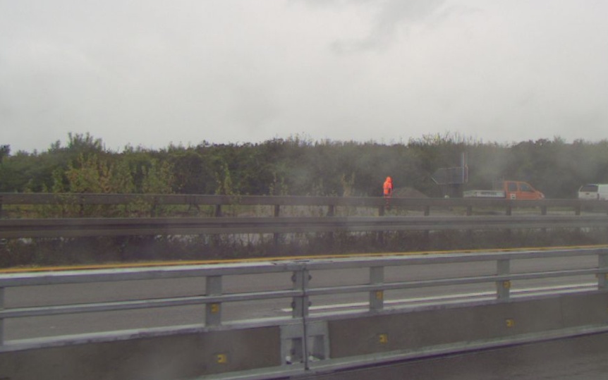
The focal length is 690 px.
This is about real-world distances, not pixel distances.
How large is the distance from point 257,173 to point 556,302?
52.3 m

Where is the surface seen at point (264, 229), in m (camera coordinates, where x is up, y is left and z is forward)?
(-0.81, 0.84, 14.77)

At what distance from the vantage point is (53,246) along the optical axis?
39.5 feet

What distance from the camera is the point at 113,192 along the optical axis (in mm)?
12355

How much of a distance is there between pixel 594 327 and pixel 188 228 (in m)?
7.69

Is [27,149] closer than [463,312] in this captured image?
No

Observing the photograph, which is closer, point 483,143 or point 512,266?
point 512,266

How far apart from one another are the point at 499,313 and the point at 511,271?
40 centimetres

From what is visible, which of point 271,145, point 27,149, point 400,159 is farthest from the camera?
point 27,149

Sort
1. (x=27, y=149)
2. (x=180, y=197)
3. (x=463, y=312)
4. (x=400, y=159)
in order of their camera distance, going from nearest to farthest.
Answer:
(x=463, y=312) < (x=180, y=197) < (x=400, y=159) < (x=27, y=149)

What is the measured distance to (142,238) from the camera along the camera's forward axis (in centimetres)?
1301

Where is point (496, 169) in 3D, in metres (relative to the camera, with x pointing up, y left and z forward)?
(1.69, -16.46, 59.61)

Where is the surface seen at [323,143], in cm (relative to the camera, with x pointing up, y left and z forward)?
(402, -171, 6195)

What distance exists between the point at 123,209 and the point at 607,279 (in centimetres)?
813

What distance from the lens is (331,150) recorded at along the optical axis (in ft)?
197

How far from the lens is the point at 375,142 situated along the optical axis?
61176mm

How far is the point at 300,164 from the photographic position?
5936 centimetres

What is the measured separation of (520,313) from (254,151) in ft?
178

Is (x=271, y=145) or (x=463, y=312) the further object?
(x=271, y=145)

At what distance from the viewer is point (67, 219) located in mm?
11727

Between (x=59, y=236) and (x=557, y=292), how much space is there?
27.4 ft

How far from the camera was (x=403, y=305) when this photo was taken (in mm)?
5958

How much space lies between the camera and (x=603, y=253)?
741 centimetres
